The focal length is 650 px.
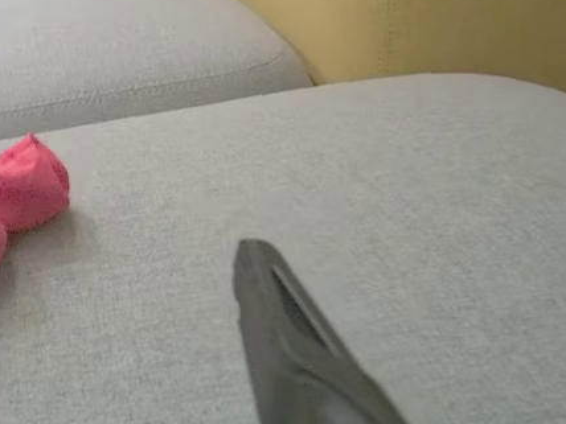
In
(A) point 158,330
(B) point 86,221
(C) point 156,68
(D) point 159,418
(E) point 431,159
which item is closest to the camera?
(D) point 159,418

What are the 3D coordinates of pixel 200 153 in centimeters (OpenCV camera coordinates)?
(-4.7, -3.4, 38.1)

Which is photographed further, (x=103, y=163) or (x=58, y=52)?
(x=58, y=52)

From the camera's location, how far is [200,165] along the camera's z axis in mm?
364

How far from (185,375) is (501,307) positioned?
0.121m

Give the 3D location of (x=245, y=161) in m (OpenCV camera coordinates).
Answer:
(-0.021, -0.028, 0.370)

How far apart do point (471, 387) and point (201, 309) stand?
0.094 metres

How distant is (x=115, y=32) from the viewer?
666 mm

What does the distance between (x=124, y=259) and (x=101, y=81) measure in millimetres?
365

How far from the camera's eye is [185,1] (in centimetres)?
77.8

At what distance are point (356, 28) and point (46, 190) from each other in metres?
0.440

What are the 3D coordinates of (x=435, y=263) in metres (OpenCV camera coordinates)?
(0.059, 0.021, 0.292)

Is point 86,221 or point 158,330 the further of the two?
point 86,221

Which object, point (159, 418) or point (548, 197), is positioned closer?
point (159, 418)

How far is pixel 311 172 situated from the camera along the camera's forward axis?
35.9cm

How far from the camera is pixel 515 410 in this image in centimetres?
23.0

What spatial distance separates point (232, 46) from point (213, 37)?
0.027 meters

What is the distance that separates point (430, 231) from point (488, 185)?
0.178ft

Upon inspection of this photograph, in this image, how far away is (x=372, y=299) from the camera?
0.884 feet

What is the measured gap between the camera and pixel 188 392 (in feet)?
0.727

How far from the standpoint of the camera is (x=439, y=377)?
0.785ft

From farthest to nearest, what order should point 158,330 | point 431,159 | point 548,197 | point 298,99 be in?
point 298,99
point 431,159
point 548,197
point 158,330

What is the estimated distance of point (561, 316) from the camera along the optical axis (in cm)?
26.9
